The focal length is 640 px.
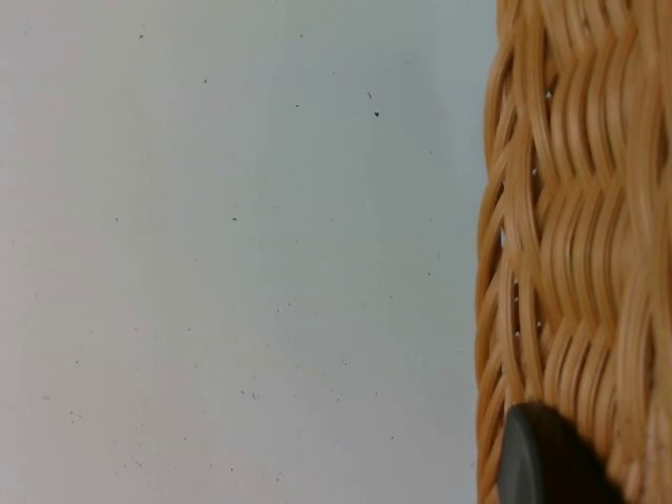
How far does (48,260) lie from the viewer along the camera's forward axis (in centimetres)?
27.2

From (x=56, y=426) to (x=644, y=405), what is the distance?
242 mm

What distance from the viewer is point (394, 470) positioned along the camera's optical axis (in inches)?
12.50

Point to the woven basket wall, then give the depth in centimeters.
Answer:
(572,242), 10.1 centimeters

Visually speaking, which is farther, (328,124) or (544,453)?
(328,124)

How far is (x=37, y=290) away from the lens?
10.60 inches

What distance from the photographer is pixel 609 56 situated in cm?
9.8

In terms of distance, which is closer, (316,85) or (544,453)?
(544,453)

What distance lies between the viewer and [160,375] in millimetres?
284

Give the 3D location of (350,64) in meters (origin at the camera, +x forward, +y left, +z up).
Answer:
(0.327, -0.005, 0.101)

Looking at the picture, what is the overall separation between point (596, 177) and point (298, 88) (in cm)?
23.9

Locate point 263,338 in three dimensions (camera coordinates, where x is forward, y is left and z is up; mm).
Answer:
(302, 36, -35)

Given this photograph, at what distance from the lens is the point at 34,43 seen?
0.28m

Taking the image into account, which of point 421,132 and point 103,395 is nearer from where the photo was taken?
point 103,395

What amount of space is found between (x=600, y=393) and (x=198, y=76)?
255mm

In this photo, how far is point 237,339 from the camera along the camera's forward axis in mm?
298

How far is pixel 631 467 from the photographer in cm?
9.4

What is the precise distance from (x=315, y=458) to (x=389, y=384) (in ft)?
0.17
